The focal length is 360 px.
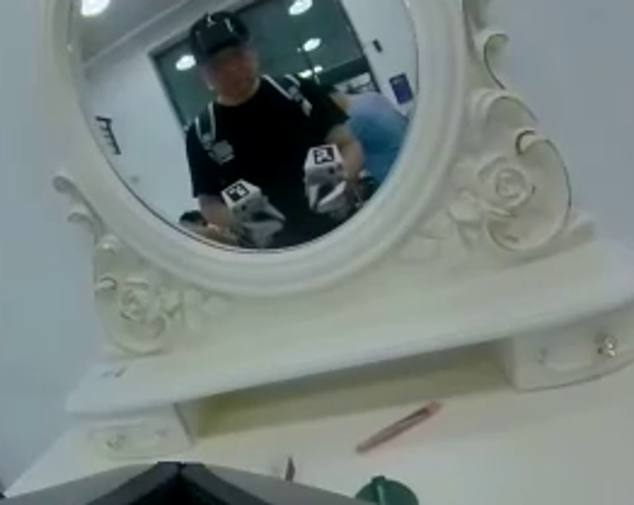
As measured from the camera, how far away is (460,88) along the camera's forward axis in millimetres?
415

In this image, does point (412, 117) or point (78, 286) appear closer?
point (412, 117)

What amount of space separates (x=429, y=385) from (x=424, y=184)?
23.2 centimetres

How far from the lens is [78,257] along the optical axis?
50.2 cm

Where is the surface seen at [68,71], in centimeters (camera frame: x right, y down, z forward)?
(-34.7, -28.7, 43.3)

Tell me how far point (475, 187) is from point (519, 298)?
13.4 cm

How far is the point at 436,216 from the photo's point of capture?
0.46m

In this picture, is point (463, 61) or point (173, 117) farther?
point (173, 117)

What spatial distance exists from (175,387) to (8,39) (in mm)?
691

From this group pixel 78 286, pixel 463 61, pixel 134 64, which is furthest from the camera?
pixel 78 286

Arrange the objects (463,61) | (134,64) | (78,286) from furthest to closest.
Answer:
1. (78,286)
2. (134,64)
3. (463,61)

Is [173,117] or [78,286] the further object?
[78,286]

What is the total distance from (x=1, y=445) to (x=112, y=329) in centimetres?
67.5

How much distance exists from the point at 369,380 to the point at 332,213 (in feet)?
0.73

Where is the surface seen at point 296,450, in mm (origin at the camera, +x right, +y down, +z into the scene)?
(-13, 220, 383)

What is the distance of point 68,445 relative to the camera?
1.514 feet

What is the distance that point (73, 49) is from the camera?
435mm

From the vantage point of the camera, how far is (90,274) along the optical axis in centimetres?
51.8

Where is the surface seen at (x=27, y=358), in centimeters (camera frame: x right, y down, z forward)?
(-59.7, 22.7, 58.7)

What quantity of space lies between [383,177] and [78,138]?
42.8 cm

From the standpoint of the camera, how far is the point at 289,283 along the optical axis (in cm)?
46.9

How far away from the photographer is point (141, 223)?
46.4 cm

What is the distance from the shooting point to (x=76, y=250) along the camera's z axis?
1.600ft
